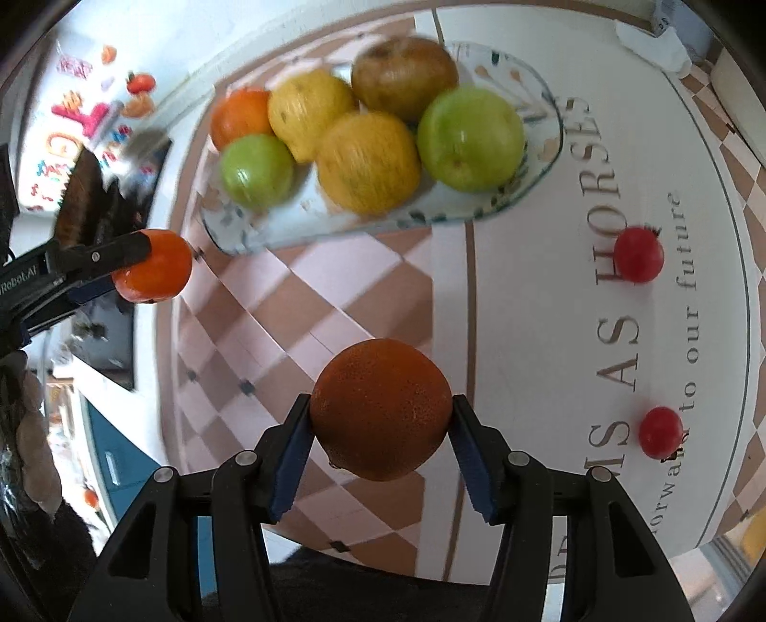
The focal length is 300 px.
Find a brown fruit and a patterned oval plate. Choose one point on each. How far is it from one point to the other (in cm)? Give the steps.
Brown fruit: pixel (381, 402), depth ≈ 9.0 cm
Patterned oval plate: pixel (307, 216), depth ≈ 18.8 cm
Offset in the image plane ≈ 11.0 cm
Depth offset = 18.8 - 9.0 = 9.8 cm
Straight-line distance = sqrt(offset in the image plane^2 + depth offset^2) = sqrt(11.0^2 + 9.8^2) = 14.7 cm
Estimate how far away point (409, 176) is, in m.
0.13
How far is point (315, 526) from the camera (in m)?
0.19
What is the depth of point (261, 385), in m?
0.21
